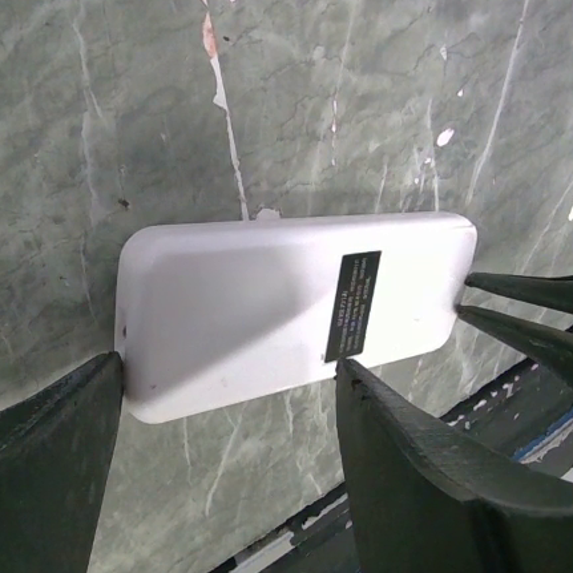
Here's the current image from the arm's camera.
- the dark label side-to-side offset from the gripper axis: right by 4cm
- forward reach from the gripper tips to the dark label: 4cm
